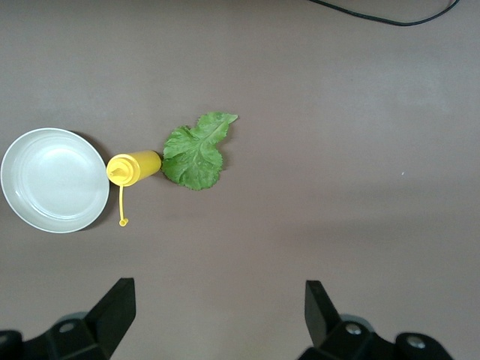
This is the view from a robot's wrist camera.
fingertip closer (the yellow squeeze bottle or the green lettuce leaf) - The yellow squeeze bottle
